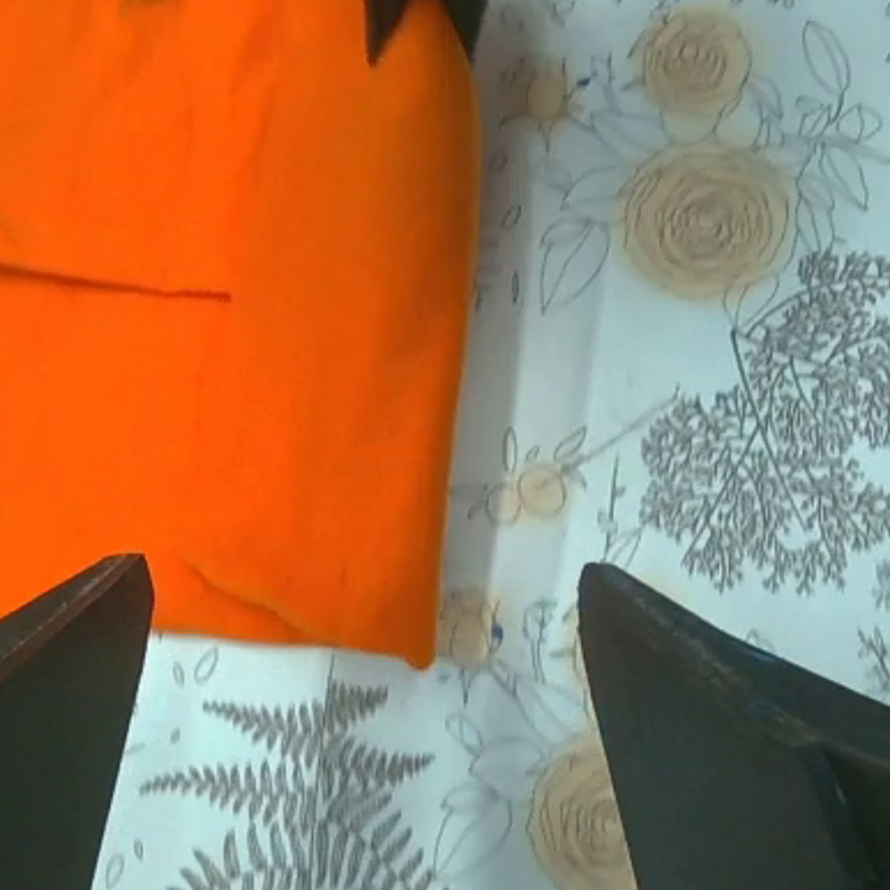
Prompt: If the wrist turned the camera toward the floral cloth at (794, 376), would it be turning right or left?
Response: right

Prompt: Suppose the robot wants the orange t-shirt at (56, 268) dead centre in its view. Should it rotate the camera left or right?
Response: left

